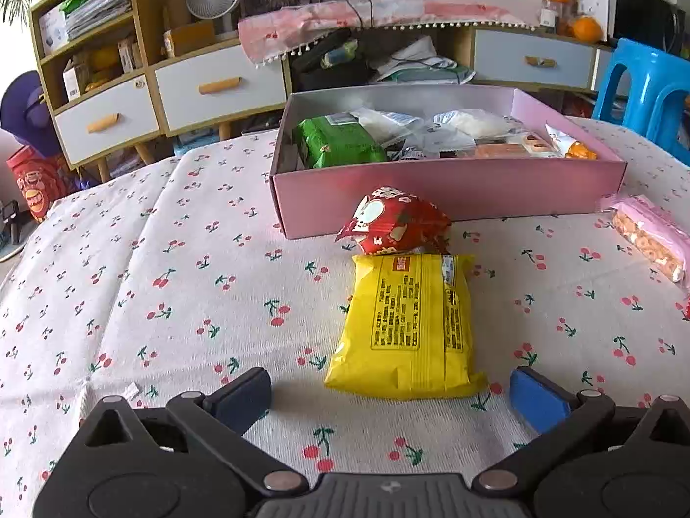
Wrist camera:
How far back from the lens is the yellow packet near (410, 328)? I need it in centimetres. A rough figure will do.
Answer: Depth: 14cm.
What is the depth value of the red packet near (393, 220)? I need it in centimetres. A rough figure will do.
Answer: 16cm.
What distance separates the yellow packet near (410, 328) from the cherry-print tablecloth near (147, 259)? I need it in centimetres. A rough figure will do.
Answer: It's about 19cm.
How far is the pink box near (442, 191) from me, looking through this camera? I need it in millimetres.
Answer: The pink box near (442, 191) sits about 213mm away.
